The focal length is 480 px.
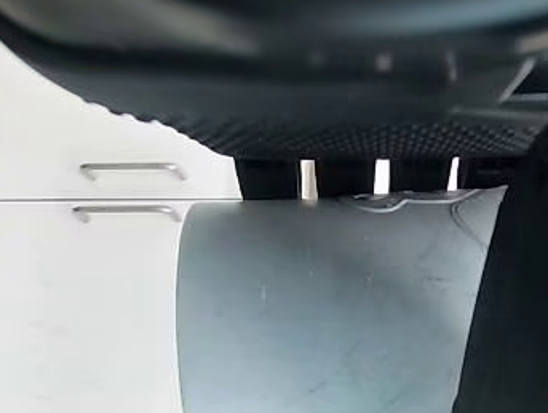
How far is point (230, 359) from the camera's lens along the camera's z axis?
3.22 inches

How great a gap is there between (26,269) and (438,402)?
27.67 inches

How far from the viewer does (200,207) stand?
10.8cm

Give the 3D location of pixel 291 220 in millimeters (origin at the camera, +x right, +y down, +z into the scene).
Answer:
(4, 3, 97)

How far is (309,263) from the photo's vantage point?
88 millimetres

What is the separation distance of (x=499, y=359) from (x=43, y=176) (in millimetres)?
755

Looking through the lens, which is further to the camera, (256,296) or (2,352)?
(2,352)

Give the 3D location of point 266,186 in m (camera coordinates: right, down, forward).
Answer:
(-0.001, -0.004, 0.113)

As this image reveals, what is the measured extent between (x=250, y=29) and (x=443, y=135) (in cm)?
3.7

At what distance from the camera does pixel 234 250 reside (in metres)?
0.093

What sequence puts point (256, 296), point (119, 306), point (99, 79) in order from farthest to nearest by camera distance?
point (119, 306)
point (256, 296)
point (99, 79)

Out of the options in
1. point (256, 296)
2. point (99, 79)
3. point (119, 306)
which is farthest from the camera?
point (119, 306)

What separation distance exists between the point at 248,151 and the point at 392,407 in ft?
0.172

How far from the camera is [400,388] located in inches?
2.98

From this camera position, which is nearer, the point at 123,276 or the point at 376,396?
the point at 376,396

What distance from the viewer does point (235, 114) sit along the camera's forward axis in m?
0.067

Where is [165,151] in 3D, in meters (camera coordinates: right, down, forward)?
(-0.143, -0.071, 0.713)

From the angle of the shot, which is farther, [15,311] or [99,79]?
[15,311]

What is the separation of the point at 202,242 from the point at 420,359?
4.7 centimetres

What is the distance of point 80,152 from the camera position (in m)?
0.734

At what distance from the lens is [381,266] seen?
85 mm

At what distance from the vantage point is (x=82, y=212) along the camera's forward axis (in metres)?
0.694
